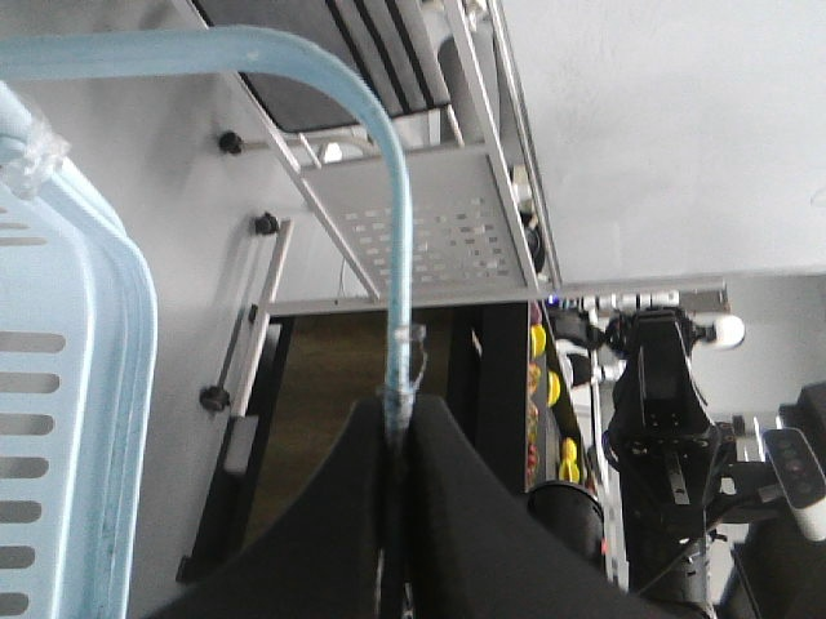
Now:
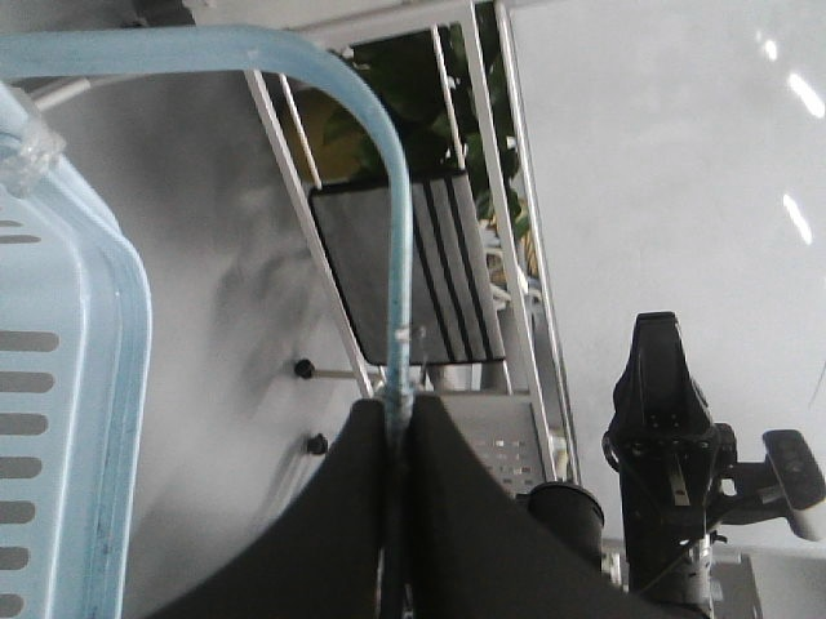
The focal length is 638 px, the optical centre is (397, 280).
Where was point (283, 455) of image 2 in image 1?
[227, 243]
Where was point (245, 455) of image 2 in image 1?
[179, 252]
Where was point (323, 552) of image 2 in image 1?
on the gripper
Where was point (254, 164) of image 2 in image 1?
out of view
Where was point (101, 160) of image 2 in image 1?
out of view
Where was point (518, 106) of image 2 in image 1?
out of view
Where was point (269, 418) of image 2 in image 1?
[199, 206]
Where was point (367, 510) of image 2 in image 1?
on the gripper
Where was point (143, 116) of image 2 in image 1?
out of view
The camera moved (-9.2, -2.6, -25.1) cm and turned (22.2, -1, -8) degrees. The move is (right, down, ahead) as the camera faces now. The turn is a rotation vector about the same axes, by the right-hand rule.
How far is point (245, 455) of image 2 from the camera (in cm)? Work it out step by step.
Match in image 1: (179, 252)
Lens distortion: small
Without the rotation = (179, 252) rotated by (-22.2, 1, 8) degrees = (169, 475)
Disparity in x = 169 - 245 = -76 px
Pixels from centre = 169 - 397 = -228 px
Depth = (focal length × move right - pixels from centre × move ahead) / disparity = (638 × (-9.2) - (-228) × (-25.1)) / (-76) = (-5869.6 - 5722.8) / (-76) = -11592.4 / (-76) = 152.5 cm
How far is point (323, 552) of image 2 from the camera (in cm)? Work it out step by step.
Match in image 1: it moves with the camera, so can't triangulate
Depth by eye ≈ 6.9 cm
